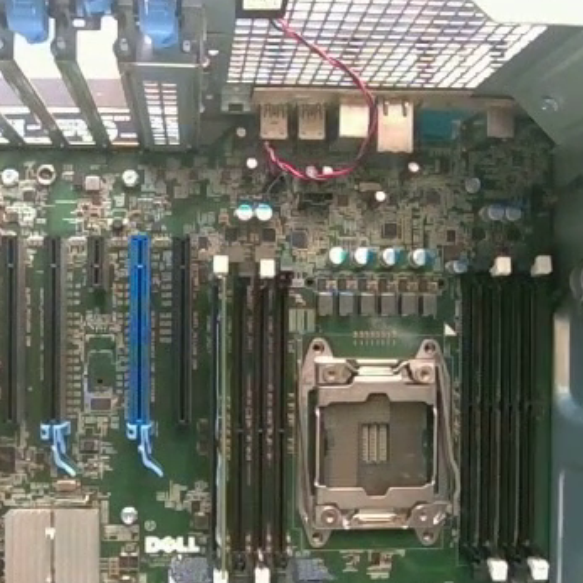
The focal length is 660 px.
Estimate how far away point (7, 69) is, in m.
0.225
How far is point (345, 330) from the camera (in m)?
0.331
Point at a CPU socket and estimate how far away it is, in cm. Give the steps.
Position in the image: (377, 442)
Edges: (378, 360), (378, 528)
Apparent size = 528 - 360 = 168 px
Physical size ~ 8.3 cm
Distance from the camera = focal length * physical size / apparent size = 660 * 8.3 / 168 = 32.6 cm
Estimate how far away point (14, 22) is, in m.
0.205
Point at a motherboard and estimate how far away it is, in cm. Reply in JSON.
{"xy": [205, 355], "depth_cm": 32.8}
